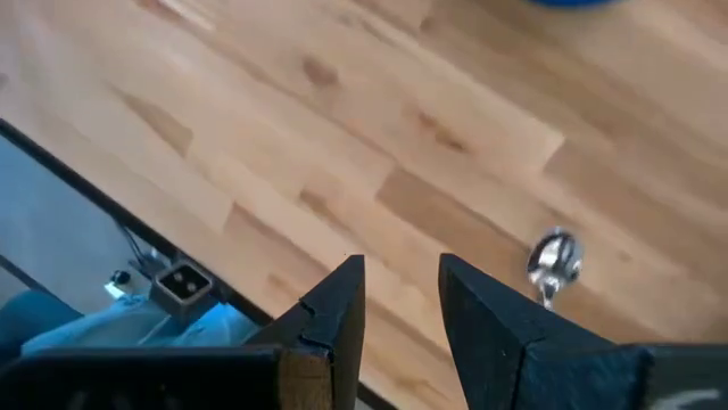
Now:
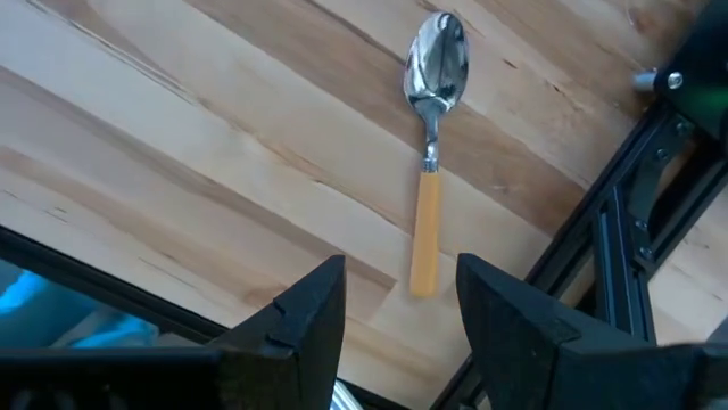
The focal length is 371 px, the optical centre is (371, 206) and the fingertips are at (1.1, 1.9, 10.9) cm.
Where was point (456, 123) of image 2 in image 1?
[568, 294]
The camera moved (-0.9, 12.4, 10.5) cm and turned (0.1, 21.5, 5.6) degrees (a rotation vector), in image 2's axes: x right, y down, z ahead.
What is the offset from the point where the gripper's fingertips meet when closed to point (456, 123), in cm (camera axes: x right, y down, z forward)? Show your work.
Match in image 1: (568, 294)
Lens distortion: small
Corrected for the turn = (568, 294) rotated by (-0.1, -21.5, -5.6) degrees = (420, 274)
Parallax in y = 274 - 123 = 151 px
Pixels from centre = 274 - 206 = 68 px
Depth = (focal length × move down - pixels from centre × move ahead) / parallax = (371 × 12.4 - 68 × 10.5) / 151 = (4600.4 - 714) / 151 = 3886.4 / 151 = 25.7 cm
Right of the camera = (x - centre x) × depth / focal length = (456 - 371) × 25.7 / 371 = 5.9 cm
Down from the camera = (y - centre y) × depth / focal length = (123 - 206) × 25.7 / 371 = -5.7 cm
From the fingertips = (right, down, depth) - fingertips = (5.9, -5.7, 25.7) - (1.1, 1.9, 10.9) = (4.8, -7.6, 14.8) cm
If I closed now, would that point be between the fingertips? no
